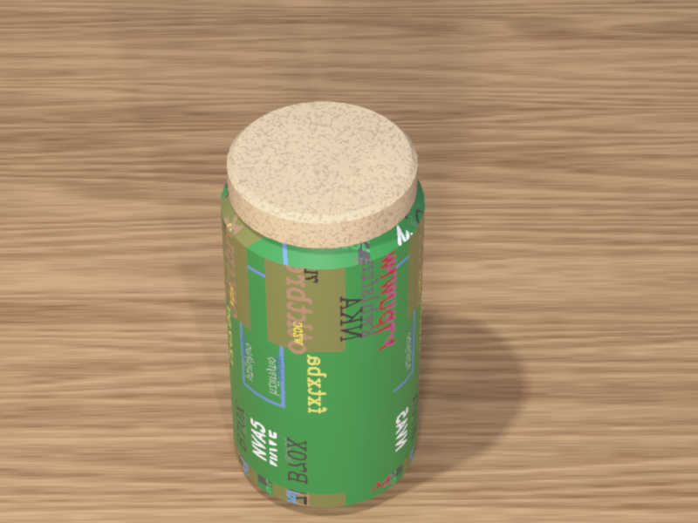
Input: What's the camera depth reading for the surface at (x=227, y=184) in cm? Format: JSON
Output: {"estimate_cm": 71.6}
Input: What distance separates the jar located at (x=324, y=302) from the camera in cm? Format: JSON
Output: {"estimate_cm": 69.5}
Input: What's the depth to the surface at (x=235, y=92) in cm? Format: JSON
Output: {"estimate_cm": 96.7}
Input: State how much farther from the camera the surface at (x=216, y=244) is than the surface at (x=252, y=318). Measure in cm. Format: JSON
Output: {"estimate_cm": 17.3}
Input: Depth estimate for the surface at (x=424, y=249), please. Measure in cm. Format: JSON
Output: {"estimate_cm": 88.4}
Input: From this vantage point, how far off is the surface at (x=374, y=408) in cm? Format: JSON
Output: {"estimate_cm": 73.7}
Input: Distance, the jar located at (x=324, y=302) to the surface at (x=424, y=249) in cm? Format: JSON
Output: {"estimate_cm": 19.5}
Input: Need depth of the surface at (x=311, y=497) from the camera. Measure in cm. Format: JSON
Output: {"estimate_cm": 76.3}
